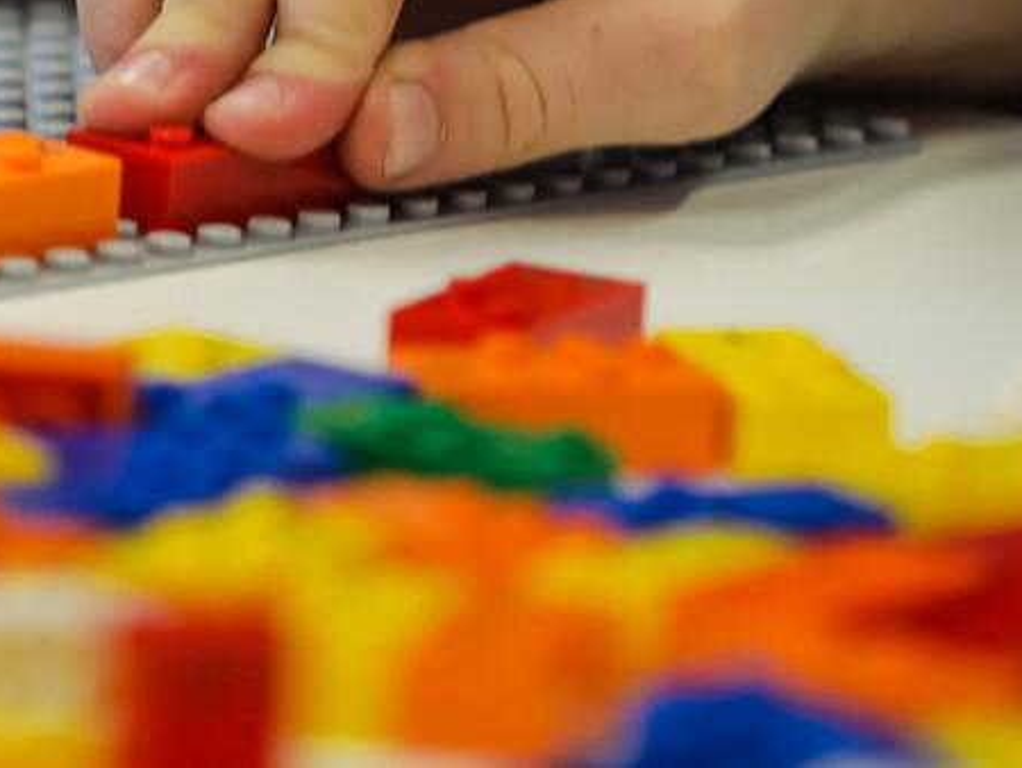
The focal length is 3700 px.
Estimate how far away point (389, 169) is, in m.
0.453
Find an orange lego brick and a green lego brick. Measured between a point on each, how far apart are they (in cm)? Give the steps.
Orange lego brick: at (584, 394), depth ≈ 36.9 cm
Green lego brick: at (453, 444), depth ≈ 35.0 cm
Offset across the image ≈ 1.3 cm
Depth offset = 36.9 − 35.0 = 1.9 cm
Total distance = √(offset across the image² + depth offset²) = √(1.3² + 1.9²) = 2.3 cm
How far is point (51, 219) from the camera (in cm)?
43.0
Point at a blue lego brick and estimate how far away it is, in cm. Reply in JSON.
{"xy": [178, 455], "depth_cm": 34.3}
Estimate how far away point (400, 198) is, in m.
0.468
